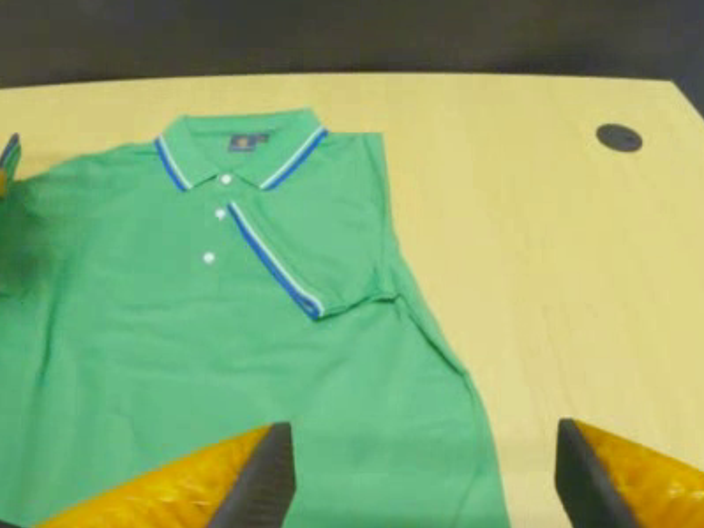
What's the depth of the wooden table at 664,316 in this frame? ~40 centimetres.
How far is the blue-striped cuff at 276,262 from where the picture was taken? ~46 centimetres.
Looking at this photo, what's the depth of the surface at 621,324? ~40 centimetres.
How far is the tabletop at 618,138 from where the picture was taken? ~58 centimetres.
Which is at less depth: the surface at 147,143 or the green polo shirt at 205,371? The green polo shirt at 205,371.
distance from camera to the surface at 690,286? ~42 centimetres.
how far is it the green polo shirt at 205,371 to the surface at 690,286 ~39 centimetres.
Out of the surface at 170,403 and the surface at 186,301, which is closer in? The surface at 170,403.
